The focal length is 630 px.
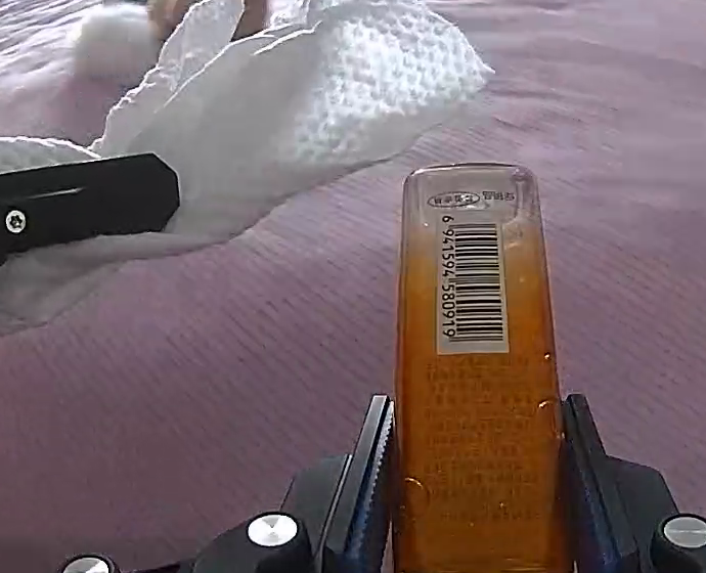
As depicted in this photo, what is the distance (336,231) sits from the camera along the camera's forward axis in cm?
26.2

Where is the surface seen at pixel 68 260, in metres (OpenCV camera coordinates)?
(-0.068, -0.005, 0.139)

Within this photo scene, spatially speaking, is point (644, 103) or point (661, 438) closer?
point (661, 438)

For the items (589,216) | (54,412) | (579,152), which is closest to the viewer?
(54,412)

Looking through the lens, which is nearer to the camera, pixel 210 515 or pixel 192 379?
pixel 210 515

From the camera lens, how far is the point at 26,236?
0.123m

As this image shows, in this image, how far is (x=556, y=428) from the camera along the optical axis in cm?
9.9

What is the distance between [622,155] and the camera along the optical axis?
0.268 metres

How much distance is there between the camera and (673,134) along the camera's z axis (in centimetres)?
27.3

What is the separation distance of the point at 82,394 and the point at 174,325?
4.6cm

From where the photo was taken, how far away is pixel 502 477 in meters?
0.095

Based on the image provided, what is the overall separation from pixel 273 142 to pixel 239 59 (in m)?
0.023

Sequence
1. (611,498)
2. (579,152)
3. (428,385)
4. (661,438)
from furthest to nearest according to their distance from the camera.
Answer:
(579,152), (661,438), (428,385), (611,498)

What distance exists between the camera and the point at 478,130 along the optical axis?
0.991 ft

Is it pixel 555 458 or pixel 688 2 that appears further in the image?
pixel 688 2

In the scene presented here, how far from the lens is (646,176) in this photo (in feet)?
0.831

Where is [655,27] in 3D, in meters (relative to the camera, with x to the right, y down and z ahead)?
(0.204, -0.182, 0.373)

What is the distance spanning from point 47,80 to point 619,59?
17.90 inches

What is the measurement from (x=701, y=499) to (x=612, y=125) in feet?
0.638

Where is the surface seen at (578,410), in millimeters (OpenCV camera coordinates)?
(38, 22, 101)

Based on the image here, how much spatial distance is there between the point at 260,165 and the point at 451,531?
0.091 metres

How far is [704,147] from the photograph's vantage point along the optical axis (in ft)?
0.856
